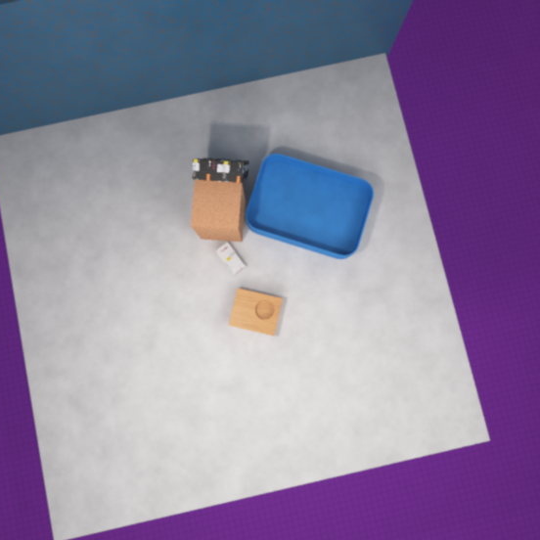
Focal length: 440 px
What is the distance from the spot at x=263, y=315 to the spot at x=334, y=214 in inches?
12.3 inches
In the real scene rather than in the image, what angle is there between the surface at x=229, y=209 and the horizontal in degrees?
0°
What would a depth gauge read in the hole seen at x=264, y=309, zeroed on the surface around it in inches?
0.5 inches
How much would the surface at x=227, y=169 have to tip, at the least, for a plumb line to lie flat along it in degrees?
68°
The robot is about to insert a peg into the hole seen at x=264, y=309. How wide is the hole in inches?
1.8 inches
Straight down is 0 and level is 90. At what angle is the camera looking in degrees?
7°
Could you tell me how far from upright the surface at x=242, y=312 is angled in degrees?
90°
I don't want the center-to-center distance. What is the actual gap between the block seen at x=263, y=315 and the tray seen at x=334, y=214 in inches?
5.4 inches
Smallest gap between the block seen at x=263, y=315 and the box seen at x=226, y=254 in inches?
1.3 inches
